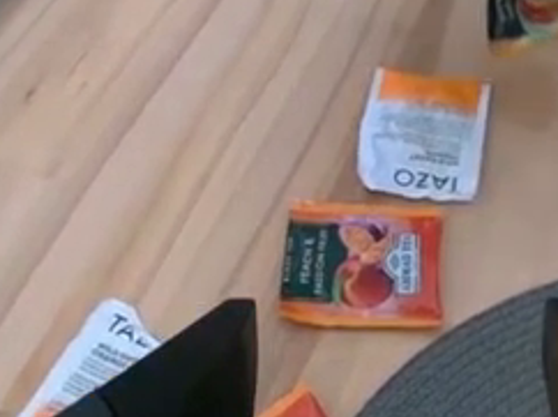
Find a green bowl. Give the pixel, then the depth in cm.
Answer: No green bowl in view, so I can't say.
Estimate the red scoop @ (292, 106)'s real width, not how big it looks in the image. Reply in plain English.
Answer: I can't spot any red scoop.
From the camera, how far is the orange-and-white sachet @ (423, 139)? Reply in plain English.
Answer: Looks like 39.2 cm.
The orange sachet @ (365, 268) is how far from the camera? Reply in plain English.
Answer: Maybe 35.6 cm.
